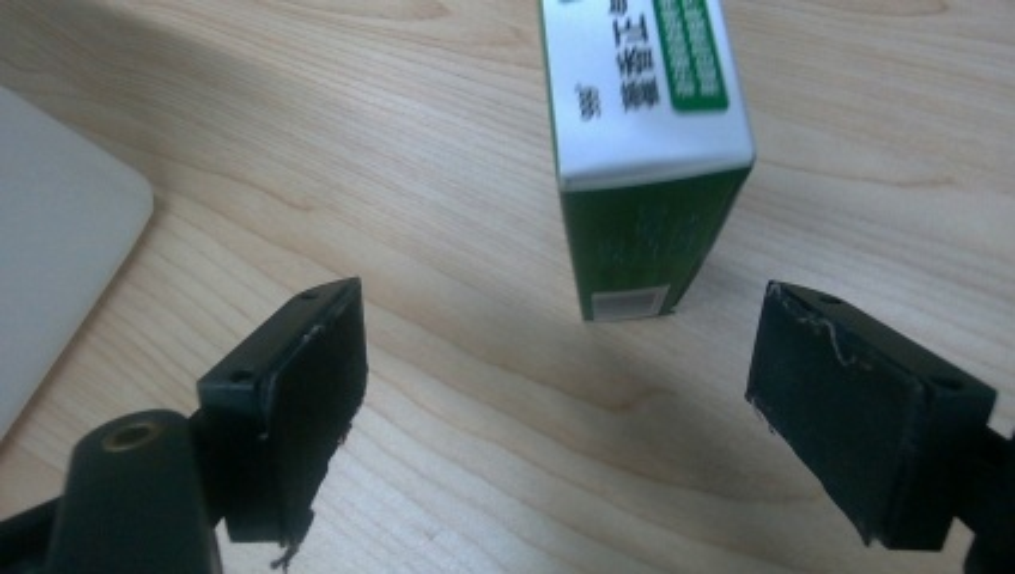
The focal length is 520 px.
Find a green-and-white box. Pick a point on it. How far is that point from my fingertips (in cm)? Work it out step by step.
Where the fingertips would meet: at (547, 316), depth ~ 11.2 cm
Green-and-white box: at (654, 139), depth ~ 7.3 cm
Ahead = object depth - fingertip depth = 7.3 - 11.2 = -3.9 cm
Right of the fingertips ~ 1.2 cm
Down from the fingertips ~ -2.7 cm
Distance = sqrt(ahead**2 + right**2 + down**2) = sqrt((-3.9)**2 + 1.2**2 + (-2.7)**2) = 4.9 cm
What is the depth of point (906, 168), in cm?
16.0
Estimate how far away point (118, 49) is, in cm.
22.6
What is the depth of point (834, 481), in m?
0.077
